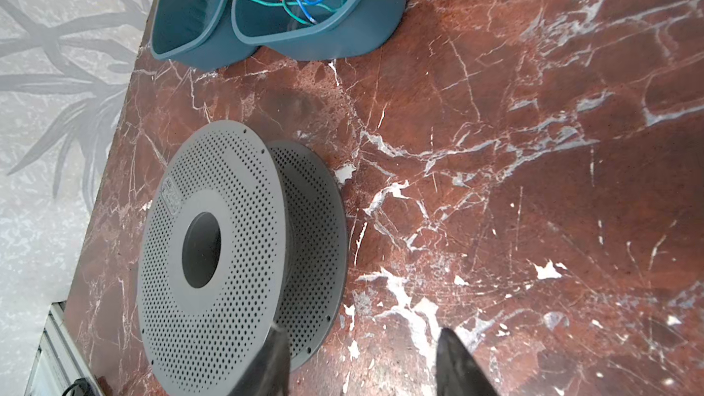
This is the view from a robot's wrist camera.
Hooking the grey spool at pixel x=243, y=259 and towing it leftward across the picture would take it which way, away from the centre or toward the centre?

Away from the centre

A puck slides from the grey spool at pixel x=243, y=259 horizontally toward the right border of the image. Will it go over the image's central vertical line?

Yes

